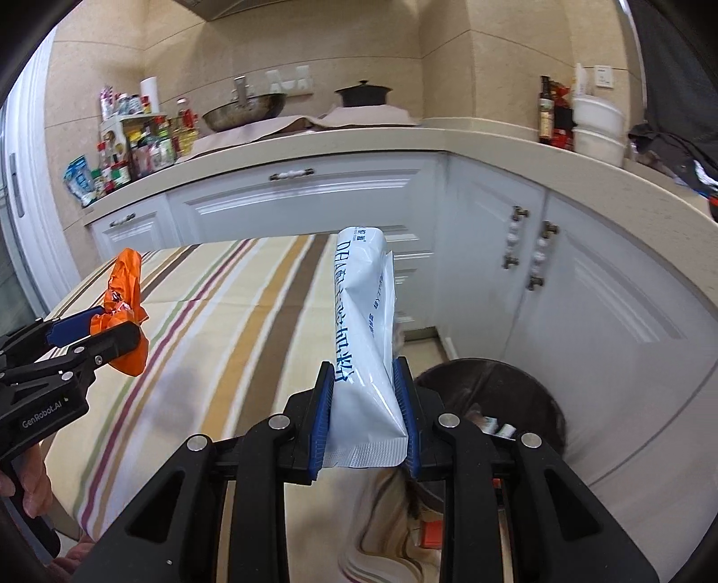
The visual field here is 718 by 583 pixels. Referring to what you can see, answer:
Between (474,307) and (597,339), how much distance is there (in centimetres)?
39.7

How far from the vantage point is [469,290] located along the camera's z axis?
2.216 ft

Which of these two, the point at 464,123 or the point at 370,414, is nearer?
the point at 370,414

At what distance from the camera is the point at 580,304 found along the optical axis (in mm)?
293

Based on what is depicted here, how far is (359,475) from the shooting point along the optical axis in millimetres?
169

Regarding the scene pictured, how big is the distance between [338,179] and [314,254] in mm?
360

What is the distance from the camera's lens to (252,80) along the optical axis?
83.6 centimetres

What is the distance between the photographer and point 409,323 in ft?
3.279

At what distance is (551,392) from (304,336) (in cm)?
40.0

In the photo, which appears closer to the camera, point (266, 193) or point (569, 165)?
point (569, 165)

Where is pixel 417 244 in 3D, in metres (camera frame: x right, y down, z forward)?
(0.164, -0.173, 0.813)

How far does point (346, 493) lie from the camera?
144 millimetres

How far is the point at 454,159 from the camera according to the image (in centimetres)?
62.1

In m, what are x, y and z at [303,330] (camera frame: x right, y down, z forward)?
(-0.059, 0.029, 0.268)

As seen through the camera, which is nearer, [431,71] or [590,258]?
[590,258]

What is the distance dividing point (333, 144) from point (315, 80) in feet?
2.141

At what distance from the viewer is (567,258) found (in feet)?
1.020
